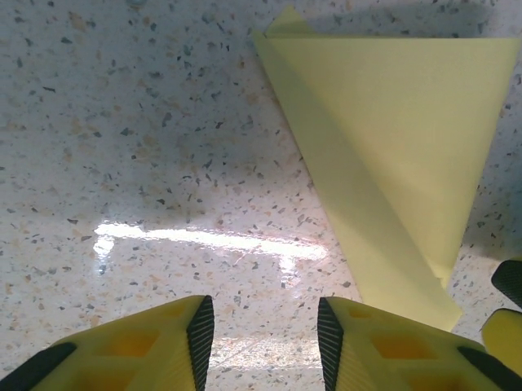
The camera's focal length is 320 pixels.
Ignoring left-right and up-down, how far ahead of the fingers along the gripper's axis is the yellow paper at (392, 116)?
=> 54mm
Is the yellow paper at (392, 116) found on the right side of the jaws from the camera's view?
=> yes
